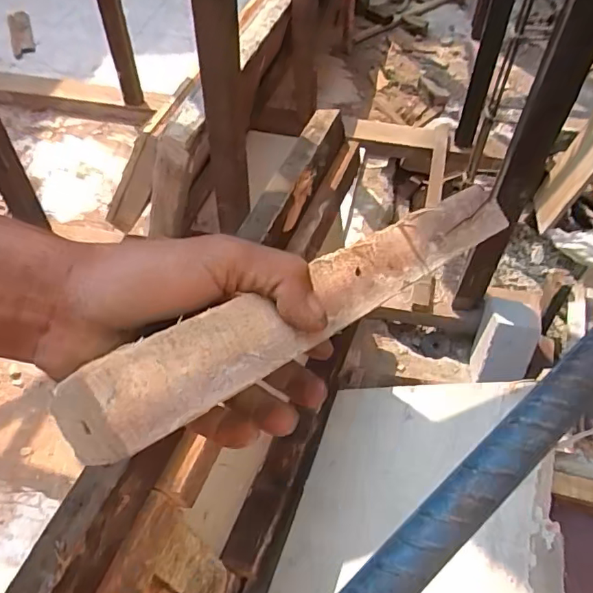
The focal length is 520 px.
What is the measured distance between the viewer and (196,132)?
110.3 centimetres

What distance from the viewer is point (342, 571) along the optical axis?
79.6cm

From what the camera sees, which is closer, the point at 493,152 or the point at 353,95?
the point at 493,152

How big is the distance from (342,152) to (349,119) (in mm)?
1158

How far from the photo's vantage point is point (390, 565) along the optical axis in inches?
7.56

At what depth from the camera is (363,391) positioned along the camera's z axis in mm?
1027

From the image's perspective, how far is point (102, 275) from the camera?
8.53 inches

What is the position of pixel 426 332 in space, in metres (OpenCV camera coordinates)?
(0.353, 0.098, 1.409)

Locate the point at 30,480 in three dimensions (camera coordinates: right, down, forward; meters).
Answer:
(-0.570, 0.393, 1.112)

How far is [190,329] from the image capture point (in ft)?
0.70

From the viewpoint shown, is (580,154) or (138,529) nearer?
(138,529)

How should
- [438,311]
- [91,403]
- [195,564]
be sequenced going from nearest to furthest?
[91,403]
[195,564]
[438,311]

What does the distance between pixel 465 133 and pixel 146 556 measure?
1678 millimetres

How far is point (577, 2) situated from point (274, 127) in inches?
45.06

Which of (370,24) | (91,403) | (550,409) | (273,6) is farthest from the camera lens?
(370,24)

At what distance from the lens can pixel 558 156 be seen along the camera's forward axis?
1.78 metres

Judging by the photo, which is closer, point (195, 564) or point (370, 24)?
point (195, 564)

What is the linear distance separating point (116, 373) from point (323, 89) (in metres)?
2.10

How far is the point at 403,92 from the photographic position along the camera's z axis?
206.4cm

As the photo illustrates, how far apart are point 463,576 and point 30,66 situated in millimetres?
2380

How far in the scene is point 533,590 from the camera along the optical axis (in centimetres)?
62.5

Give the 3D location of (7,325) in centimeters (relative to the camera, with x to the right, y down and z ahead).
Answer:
(-11.9, 1.2, 21.4)

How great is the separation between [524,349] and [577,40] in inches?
25.51
